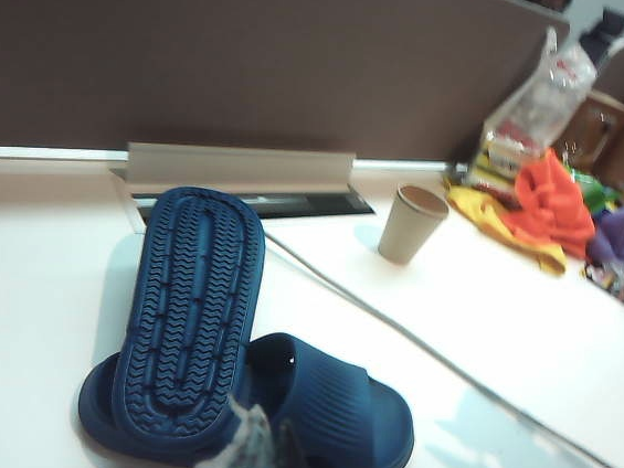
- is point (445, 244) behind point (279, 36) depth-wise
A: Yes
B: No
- A: Yes
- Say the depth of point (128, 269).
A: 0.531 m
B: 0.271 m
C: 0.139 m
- A: 0.531 m
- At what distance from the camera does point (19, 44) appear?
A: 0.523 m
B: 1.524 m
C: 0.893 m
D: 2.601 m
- A: 0.523 m
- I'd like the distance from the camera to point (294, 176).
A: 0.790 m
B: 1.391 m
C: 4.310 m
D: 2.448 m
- A: 0.790 m
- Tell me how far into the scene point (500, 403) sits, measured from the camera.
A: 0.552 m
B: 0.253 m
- A: 0.552 m
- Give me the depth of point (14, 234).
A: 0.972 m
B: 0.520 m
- B: 0.520 m
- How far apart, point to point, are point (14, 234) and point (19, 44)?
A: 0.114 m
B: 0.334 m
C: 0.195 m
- C: 0.195 m
